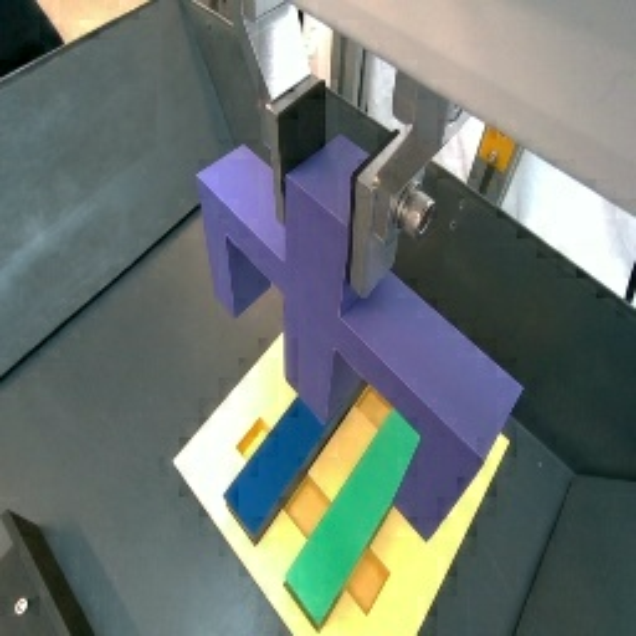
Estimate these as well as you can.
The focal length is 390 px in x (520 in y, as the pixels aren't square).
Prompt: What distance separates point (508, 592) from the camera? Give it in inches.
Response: 14.5 inches

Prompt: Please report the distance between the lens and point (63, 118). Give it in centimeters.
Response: 47.8 centimeters

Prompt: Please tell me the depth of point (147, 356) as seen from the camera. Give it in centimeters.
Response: 46.7 centimeters

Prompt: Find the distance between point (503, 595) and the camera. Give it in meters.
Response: 0.368 meters

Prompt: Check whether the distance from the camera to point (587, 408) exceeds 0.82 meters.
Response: Nope

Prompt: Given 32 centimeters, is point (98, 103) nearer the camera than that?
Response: Nope

